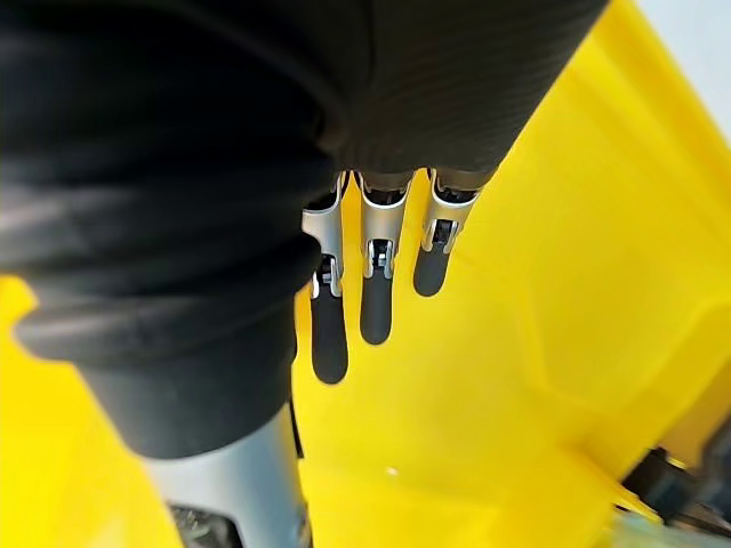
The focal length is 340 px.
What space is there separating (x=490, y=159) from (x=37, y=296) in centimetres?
9.1

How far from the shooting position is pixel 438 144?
2.96 inches

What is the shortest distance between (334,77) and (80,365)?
0.057 metres

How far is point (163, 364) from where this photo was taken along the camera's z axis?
0.173ft

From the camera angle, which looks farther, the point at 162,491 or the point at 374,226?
the point at 374,226

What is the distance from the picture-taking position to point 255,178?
0.158 feet

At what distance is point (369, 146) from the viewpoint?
0.242ft

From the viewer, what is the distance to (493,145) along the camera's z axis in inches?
3.06

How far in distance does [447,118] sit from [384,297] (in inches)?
3.62

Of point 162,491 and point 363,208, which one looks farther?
point 363,208

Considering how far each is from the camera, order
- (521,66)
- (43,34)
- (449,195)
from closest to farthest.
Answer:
(43,34) < (521,66) < (449,195)

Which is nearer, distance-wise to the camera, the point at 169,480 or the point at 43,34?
the point at 43,34

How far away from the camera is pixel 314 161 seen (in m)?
0.056

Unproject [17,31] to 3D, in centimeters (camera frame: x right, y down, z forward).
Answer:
(-3.4, -2.6, 3.4)

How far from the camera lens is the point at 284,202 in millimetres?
54

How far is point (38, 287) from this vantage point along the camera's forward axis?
4.6 cm

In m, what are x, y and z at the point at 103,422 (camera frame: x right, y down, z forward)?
(-0.107, 0.058, 0.148)

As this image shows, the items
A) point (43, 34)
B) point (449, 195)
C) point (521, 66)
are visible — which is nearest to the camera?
point (43, 34)

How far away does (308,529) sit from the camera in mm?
82

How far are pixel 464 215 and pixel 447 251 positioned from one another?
20 mm

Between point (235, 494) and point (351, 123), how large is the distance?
2.86 inches

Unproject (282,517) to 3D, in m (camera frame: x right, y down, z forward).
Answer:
(-0.015, 0.049, 0.073)
